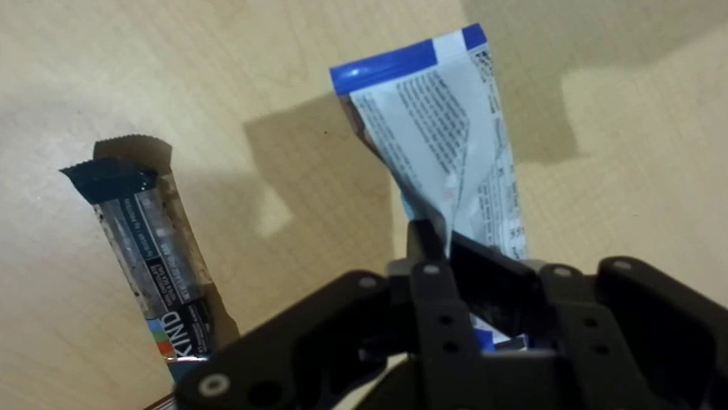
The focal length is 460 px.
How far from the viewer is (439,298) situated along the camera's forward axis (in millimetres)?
110

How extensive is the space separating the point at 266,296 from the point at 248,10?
0.178 m

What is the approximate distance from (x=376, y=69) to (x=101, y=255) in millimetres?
222

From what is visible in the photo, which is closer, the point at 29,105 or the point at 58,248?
the point at 29,105

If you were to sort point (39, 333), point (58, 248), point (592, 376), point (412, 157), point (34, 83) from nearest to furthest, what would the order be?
point (592, 376)
point (412, 157)
point (34, 83)
point (58, 248)
point (39, 333)

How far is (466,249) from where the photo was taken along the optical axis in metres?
0.144

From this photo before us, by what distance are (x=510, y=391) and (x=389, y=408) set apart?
2.3 cm

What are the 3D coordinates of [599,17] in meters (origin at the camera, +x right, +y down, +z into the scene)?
(0.130, -0.104, 0.258)

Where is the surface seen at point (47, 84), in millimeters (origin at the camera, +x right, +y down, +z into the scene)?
(-166, -63, 238)

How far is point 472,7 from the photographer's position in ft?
0.812

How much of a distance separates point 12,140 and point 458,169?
24.2cm

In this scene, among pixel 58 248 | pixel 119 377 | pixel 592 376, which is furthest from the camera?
pixel 119 377

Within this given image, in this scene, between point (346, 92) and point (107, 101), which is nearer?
point (346, 92)

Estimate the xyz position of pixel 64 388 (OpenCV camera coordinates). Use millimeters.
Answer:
(-212, 130, 320)

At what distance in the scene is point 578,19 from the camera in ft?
0.844

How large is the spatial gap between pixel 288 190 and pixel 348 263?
65 mm

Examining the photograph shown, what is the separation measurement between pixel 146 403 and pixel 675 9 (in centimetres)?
42.7

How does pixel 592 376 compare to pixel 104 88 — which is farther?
pixel 104 88

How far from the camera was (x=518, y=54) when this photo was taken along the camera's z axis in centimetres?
26.1

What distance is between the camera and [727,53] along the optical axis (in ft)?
0.903

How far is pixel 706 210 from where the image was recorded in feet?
1.050

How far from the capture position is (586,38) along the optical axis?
0.859 ft

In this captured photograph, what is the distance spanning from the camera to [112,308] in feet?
0.979
